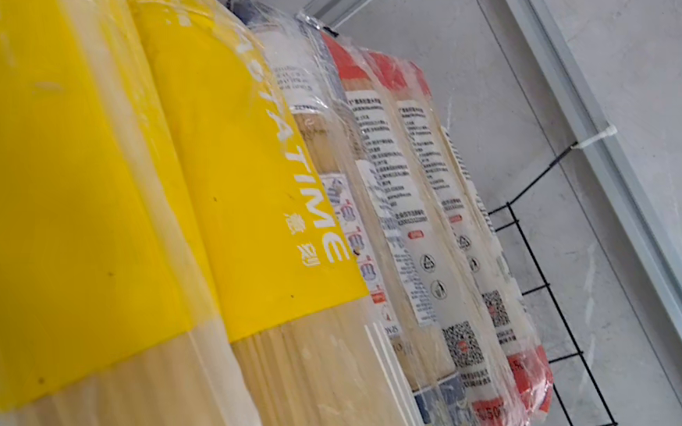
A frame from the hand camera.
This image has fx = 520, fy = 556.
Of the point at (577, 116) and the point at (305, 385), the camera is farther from the point at (577, 116).
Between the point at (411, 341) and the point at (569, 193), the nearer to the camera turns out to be the point at (411, 341).
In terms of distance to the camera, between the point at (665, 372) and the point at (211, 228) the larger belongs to the point at (665, 372).
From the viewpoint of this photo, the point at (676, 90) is 23.2 inches away.
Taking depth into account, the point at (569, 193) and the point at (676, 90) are 5.0 inches apart.
